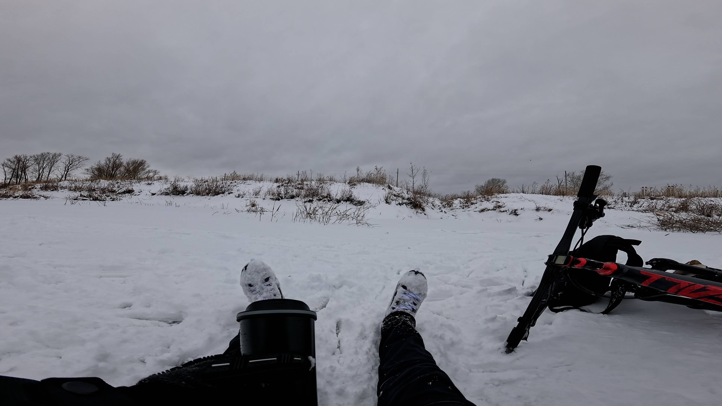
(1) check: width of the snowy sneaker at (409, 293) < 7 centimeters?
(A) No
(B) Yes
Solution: A
